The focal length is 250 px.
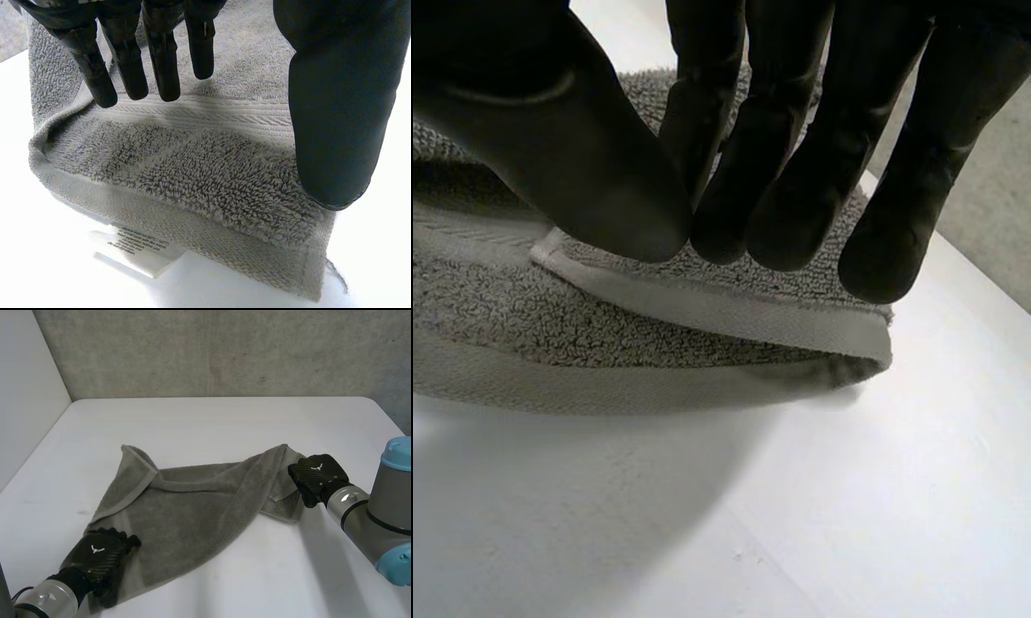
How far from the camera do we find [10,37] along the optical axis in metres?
0.598

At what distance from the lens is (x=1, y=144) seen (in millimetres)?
242

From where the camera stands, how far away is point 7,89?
38.4cm

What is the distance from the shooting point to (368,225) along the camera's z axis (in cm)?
12.9

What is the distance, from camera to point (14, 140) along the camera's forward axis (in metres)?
0.243

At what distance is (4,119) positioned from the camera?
10.78 inches
